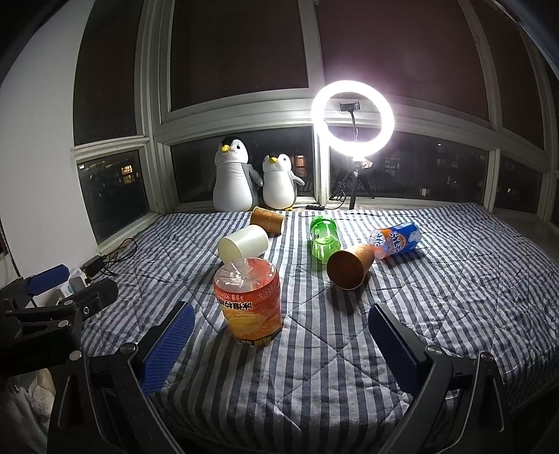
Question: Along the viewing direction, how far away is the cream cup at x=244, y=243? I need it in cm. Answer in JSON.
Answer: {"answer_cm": 42.8}

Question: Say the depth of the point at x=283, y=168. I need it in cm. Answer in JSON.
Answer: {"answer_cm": 72.7}

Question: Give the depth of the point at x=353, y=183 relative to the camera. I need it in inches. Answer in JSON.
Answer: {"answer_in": 27.7}

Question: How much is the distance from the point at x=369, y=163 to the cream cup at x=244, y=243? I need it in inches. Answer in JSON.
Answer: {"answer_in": 22.4}

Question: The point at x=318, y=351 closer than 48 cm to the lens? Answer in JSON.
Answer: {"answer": true}

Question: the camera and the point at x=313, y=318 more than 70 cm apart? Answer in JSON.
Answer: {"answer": false}

